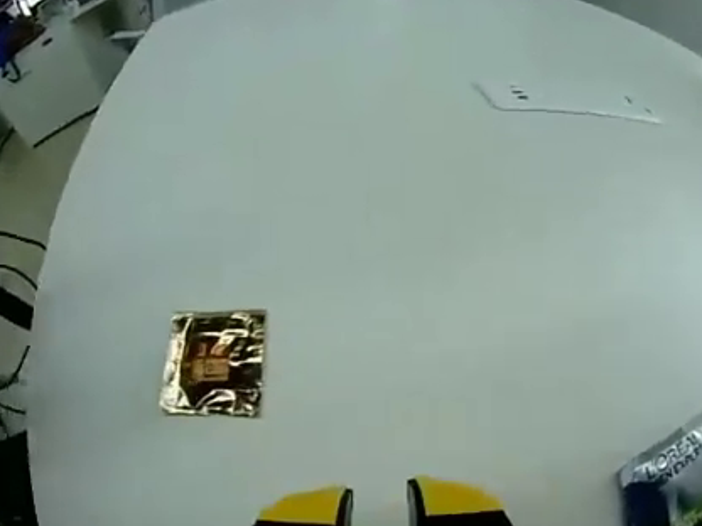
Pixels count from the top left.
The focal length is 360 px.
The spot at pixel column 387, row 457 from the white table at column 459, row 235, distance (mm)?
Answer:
Around 143 millimetres, point to point.
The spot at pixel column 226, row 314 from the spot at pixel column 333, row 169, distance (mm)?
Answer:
Around 129 millimetres, point to point.
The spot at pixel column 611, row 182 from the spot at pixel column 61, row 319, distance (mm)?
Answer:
Around 475 millimetres, point to point.
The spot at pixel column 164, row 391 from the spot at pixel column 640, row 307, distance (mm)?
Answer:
Around 321 millimetres, point to point.
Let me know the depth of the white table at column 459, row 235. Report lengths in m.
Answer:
Close to 0.224 metres.
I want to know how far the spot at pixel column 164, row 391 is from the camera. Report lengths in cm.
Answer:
Depth: 18.1 centimetres.
